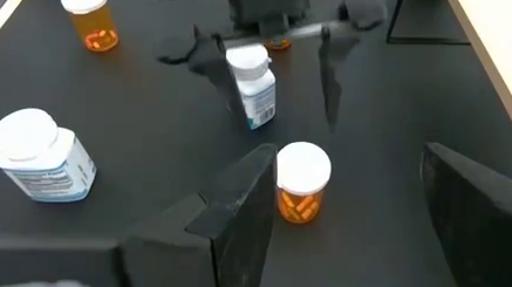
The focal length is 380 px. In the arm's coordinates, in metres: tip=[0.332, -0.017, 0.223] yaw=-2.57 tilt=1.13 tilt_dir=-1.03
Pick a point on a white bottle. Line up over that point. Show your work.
White bottle: pixel (46, 162)
Spot straight below the gripper: below the image
Error right in the image ~ -0.206 m
Error up in the image ~ 0.101 m
Image right, in the arm's axes = (cos(yaw), sin(yaw)) = (cos(-2.57), sin(-2.57)) = (-0.841, -0.541)
Image up, in the arm's axes = (-sin(yaw), cos(yaw)) = (0.541, -0.841)
Move = error right * image right + error up * image up = -0.206 * (-0.841, -0.541) + 0.101 * (0.541, -0.841) = (0.228, 0.027) m
Goal = tip + move = (0.332, -0.017) + (0.228, 0.027) = (0.560, 0.010) m
Length of the move = sqrt(0.228**2 + 0.027**2) = 0.230 m
Already lined up (within 0.02 m)? 0.230 >= 0.02, so no
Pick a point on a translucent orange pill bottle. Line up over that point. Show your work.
Translucent orange pill bottle: pixel (304, 163)
Spot straight below the gripper: below the image
Error right in the image ~ -0.008 m
Error up in the image ~ 0.106 m
Image right, in the arm's axes = (cos(yaw), sin(yaw)) = (cos(-2.57), sin(-2.57)) = (-0.841, -0.541)
Image up, in the arm's axes = (-sin(yaw), cos(yaw)) = (0.541, -0.841)
Move = error right * image right + error up * image up = -0.008 * (-0.841, -0.541) + 0.106 * (0.541, -0.841) = (0.064, -0.085) m
Goal = tip + move = (0.332, -0.017) + (0.064, -0.085) = (0.396, -0.102) m
Length of the move = sqrt(0.064**2 + (-0.085)**2) = 0.106 m
Already lined up (within 0.02 m)? 0.106 >= 0.02, so no
